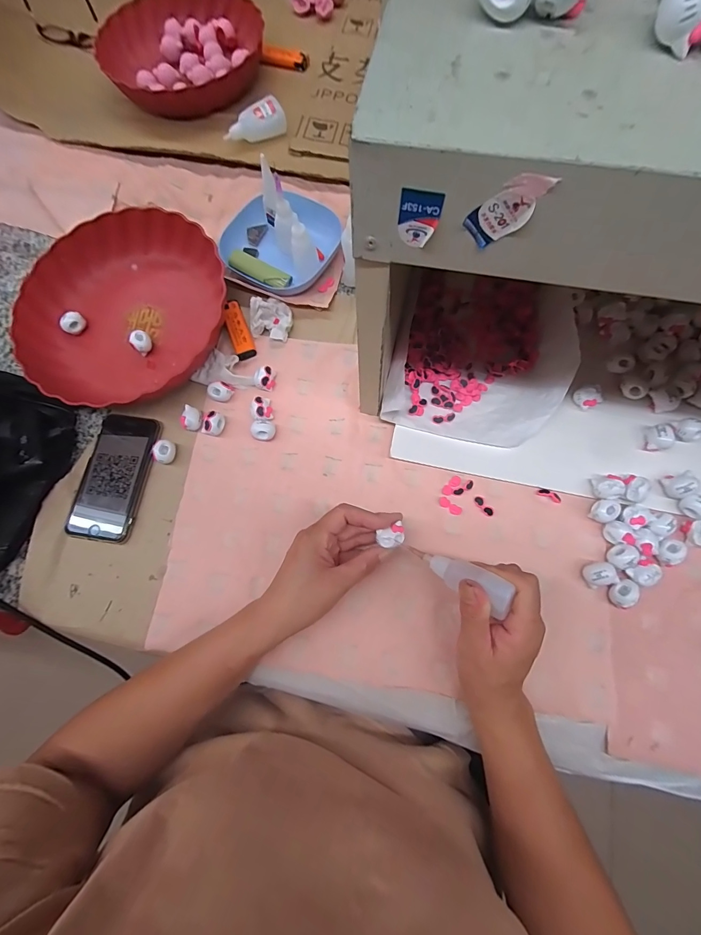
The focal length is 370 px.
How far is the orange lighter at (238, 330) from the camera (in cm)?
44.2
